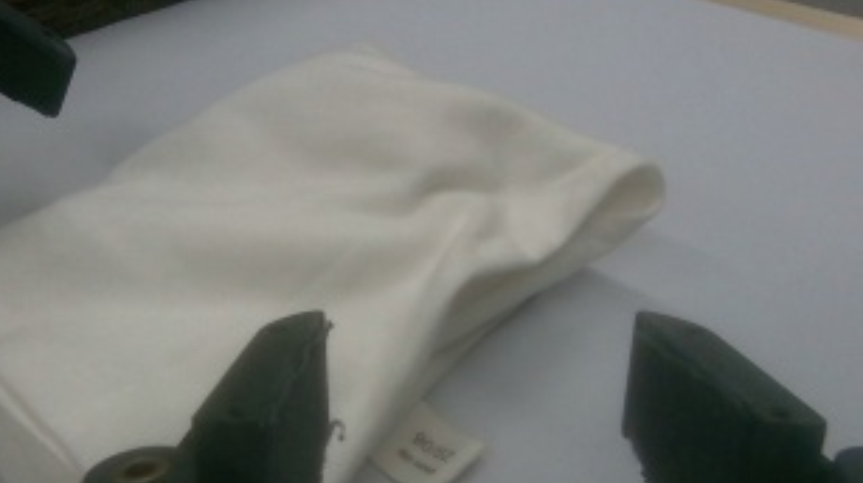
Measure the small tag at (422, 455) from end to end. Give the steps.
Real span ≈ 2.1 cm
Endpoints: (396, 482), (450, 428)
Span in pixels = √((450 - 396)² + (482 - 428)²) = 76 px
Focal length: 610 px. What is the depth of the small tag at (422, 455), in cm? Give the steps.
Distance from the camera = focal length · real span / span in pixels = 610 · 2.1 / 76 = 16.9 cm
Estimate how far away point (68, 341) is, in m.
0.148
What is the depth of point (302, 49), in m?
0.336
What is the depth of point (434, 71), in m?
0.315
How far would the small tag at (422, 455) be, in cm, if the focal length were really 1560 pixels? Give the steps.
Distance from the camera = focal length · real span / span in pixels = 1560 · 2.1 / 76 = 43.1 cm
